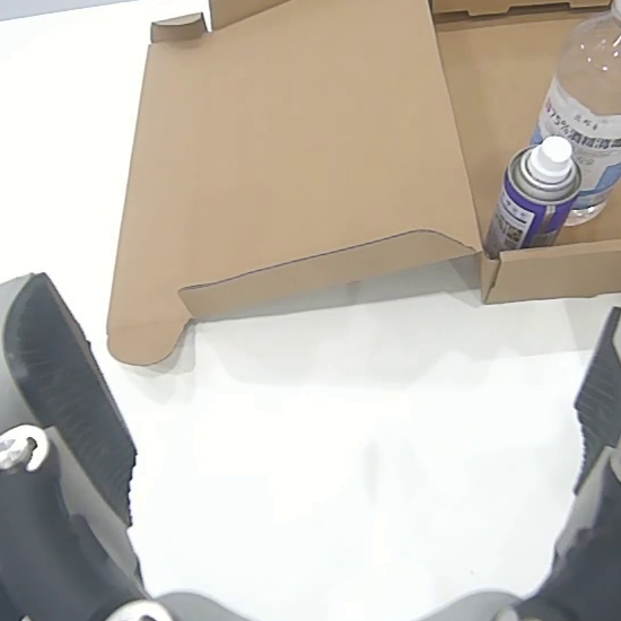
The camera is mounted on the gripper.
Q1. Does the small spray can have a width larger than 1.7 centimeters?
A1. yes

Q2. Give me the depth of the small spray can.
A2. It's about 30.3 centimeters away.

